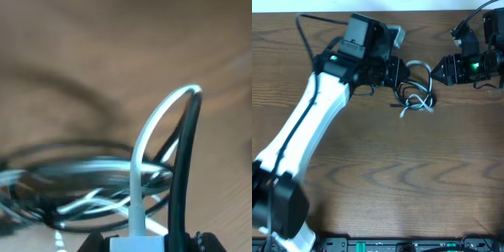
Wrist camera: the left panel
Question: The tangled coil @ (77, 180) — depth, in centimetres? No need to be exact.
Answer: about 31 centimetres

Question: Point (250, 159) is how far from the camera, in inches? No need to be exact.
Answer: about 15 inches

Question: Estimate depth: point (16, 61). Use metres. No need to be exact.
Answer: about 0.30 metres

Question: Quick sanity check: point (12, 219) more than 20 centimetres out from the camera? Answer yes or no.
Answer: yes

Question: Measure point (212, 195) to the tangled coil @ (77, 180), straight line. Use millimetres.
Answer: about 145 millimetres

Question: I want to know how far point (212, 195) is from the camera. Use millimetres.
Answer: about 359 millimetres

